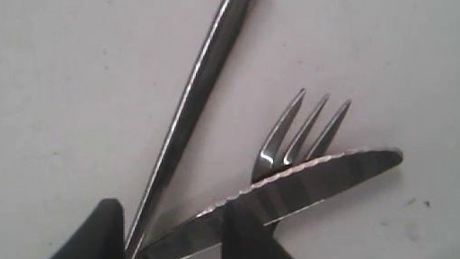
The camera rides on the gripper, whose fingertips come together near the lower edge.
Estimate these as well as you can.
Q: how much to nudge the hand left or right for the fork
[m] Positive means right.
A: +0.033
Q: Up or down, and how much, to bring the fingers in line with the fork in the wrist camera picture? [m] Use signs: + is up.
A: +0.008
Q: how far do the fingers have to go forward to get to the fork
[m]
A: 0.045
